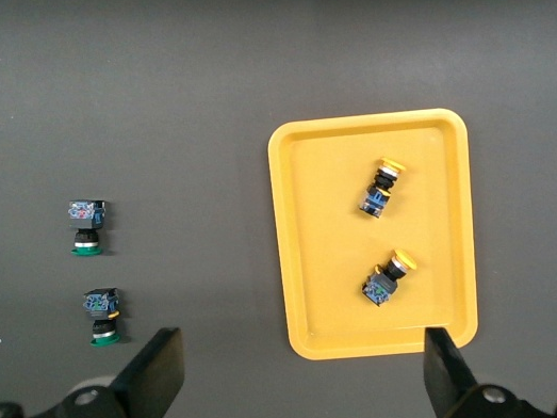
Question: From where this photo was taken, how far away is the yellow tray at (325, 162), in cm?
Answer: 58.1cm.

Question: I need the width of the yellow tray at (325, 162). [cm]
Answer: 26.8cm.

